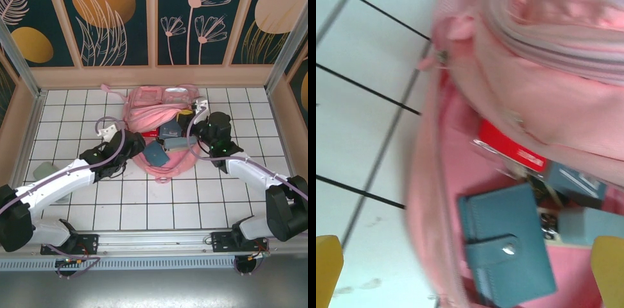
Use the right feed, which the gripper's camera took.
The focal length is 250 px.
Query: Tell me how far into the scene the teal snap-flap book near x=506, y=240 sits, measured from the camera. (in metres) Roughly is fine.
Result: Maybe 0.23 metres.
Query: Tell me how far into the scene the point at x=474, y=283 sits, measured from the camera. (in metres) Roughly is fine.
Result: Maybe 0.23 metres.
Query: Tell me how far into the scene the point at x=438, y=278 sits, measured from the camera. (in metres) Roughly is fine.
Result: Maybe 0.22 metres.
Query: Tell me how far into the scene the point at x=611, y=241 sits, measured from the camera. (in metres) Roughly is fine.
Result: Maybe 0.08 metres.
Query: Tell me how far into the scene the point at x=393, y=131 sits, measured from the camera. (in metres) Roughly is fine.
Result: Maybe 0.26 metres.
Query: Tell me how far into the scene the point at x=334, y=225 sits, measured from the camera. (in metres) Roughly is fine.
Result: Maybe 0.21 metres.
